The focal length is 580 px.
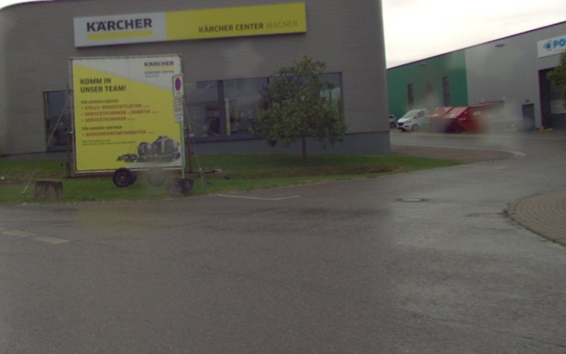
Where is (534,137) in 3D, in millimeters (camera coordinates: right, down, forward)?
(17018, -2724, 42226)

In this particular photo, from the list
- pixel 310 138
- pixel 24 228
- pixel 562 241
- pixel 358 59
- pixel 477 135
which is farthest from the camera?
pixel 477 135

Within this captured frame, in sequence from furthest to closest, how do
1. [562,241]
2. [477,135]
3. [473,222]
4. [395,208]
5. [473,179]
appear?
[477,135]
[473,179]
[395,208]
[473,222]
[562,241]

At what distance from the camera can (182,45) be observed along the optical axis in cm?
2951

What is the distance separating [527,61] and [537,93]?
2771 millimetres

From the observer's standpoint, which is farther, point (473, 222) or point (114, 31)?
point (114, 31)

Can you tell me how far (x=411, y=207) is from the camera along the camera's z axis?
12899 millimetres

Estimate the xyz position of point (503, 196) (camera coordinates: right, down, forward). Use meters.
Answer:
(5.18, 0.42, 14.63)

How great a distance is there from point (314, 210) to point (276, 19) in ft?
62.5

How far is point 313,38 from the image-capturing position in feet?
99.0

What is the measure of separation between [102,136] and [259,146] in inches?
499

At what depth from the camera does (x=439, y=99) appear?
199 feet

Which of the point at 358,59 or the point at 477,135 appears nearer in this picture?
the point at 358,59

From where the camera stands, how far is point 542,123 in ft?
163

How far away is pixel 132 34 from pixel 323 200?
61.3 ft

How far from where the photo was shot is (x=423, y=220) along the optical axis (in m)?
10.9

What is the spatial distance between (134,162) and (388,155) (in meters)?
15.6

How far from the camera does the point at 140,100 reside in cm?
1846

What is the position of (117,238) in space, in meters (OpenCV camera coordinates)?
(-5.36, 1.93, 18.50)

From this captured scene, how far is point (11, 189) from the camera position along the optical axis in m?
17.2

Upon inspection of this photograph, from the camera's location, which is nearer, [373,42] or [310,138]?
[310,138]

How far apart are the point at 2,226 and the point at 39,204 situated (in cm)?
414

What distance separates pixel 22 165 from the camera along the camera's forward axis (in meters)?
26.5
